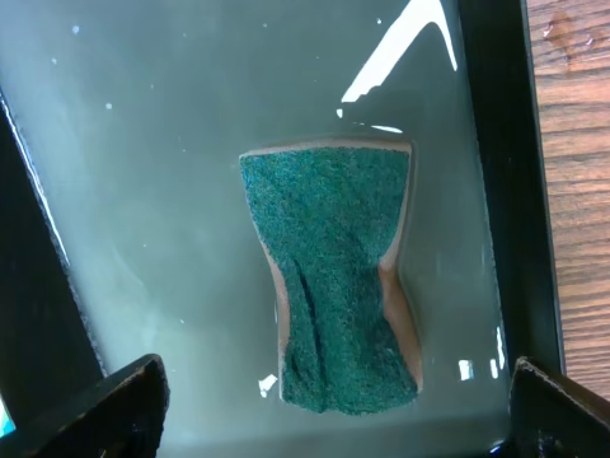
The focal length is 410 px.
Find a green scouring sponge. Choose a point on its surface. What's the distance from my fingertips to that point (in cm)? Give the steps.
Where the fingertips would meet: pixel (336, 379), depth ~ 9.5 cm
Green scouring sponge: pixel (324, 186), depth ~ 12.5 cm
Forward = object depth - fingertip depth = 12.5 - 9.5 = 3.0 cm
Right of the fingertips ~ -0.4 cm
Down from the fingertips ~ -4.7 cm
Straight-line distance = sqrt(forward**2 + right**2 + down**2) = sqrt(3.0**2 + (-0.4)**2 + (-4.7)**2) = 5.6 cm
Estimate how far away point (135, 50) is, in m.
0.15
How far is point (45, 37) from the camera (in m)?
0.15
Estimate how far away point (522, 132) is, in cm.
11.2
